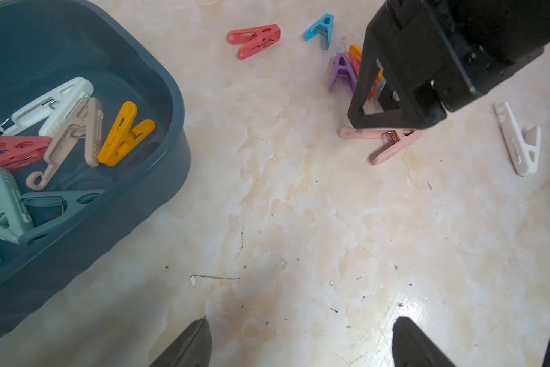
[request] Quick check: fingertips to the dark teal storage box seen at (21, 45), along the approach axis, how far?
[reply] 15.0 cm
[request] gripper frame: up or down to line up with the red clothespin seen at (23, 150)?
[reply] up
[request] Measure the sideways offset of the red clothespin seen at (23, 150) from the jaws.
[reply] 20.4 cm to the left
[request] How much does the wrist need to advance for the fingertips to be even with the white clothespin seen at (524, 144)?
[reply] 18.2 cm
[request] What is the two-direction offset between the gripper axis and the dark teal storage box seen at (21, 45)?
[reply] 20.3 cm to the left, 9.5 cm up
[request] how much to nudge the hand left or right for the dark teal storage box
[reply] 20.3 cm to the left
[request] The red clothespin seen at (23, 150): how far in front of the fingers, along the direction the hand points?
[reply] 11.9 cm
